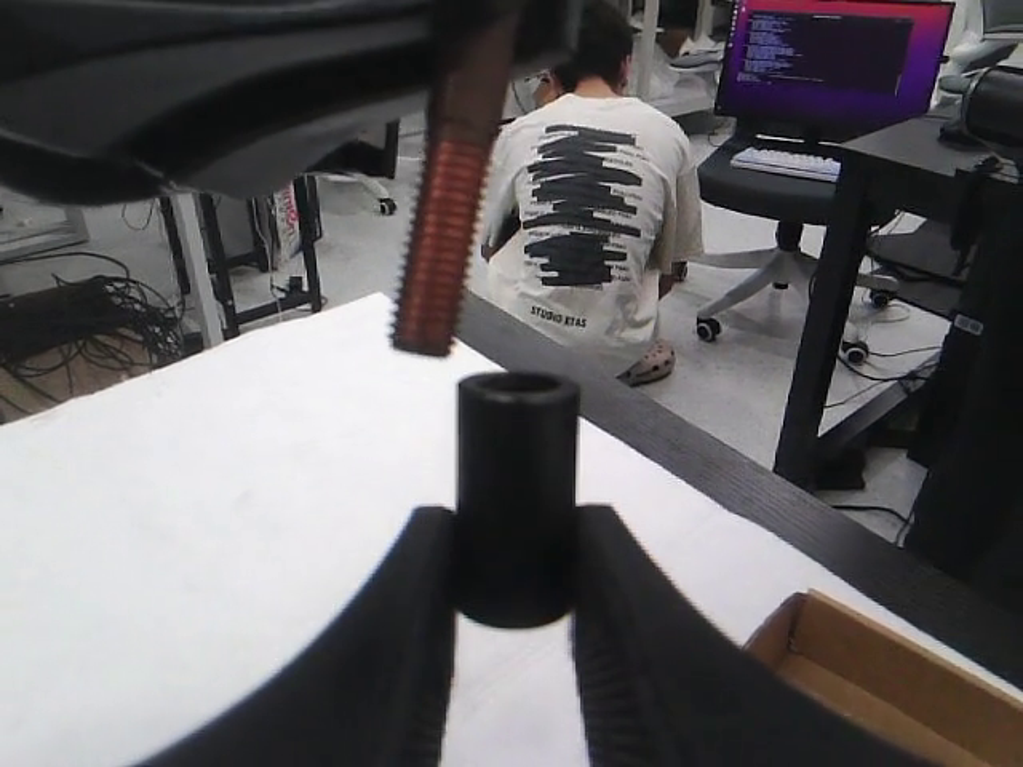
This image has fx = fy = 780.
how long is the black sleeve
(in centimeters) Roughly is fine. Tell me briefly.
I'd guess 4 cm.

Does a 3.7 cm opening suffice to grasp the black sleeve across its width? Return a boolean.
true

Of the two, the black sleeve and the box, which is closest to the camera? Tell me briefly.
The black sleeve, I think.

